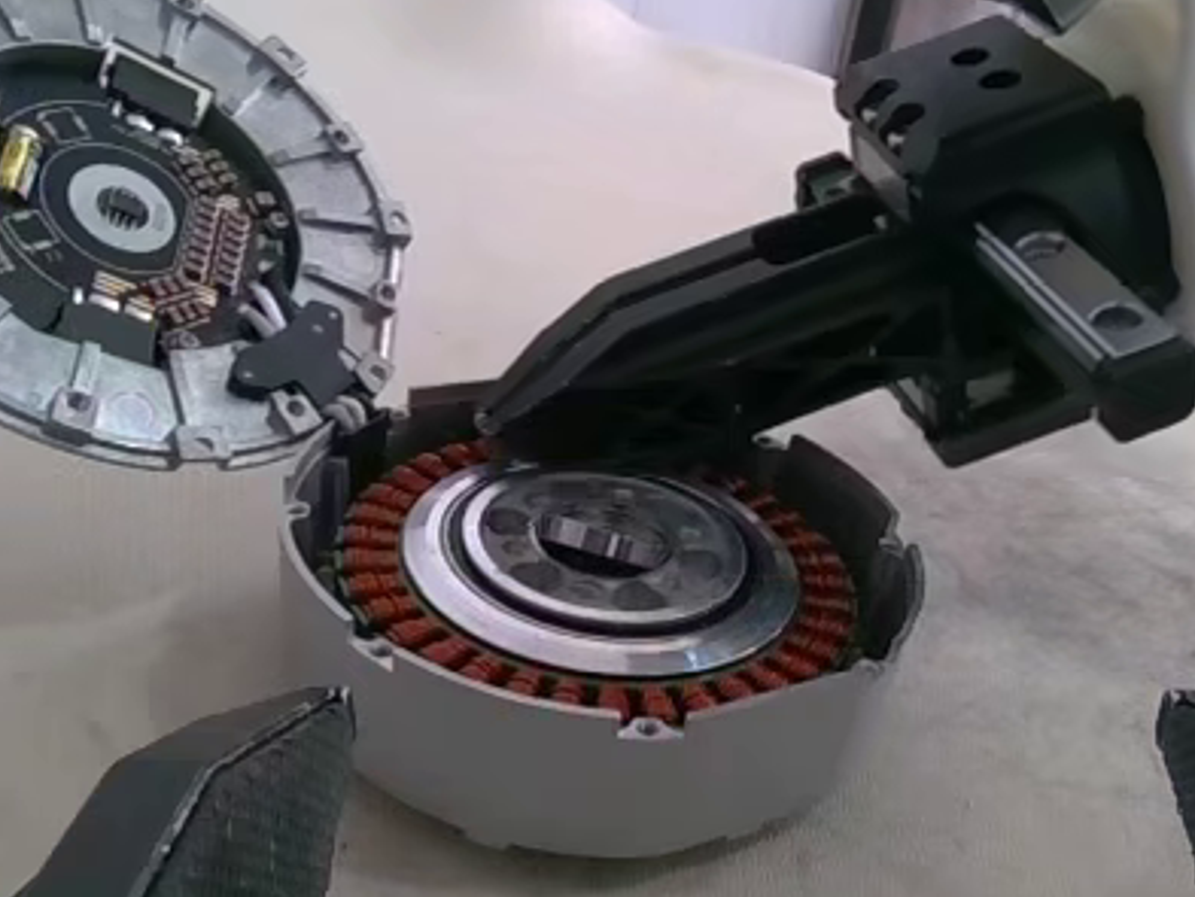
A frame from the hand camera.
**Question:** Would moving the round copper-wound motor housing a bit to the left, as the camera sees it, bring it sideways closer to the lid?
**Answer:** yes

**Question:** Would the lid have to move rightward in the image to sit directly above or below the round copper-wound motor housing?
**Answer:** yes

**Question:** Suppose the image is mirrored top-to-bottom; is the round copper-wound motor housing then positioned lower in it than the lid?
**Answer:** no

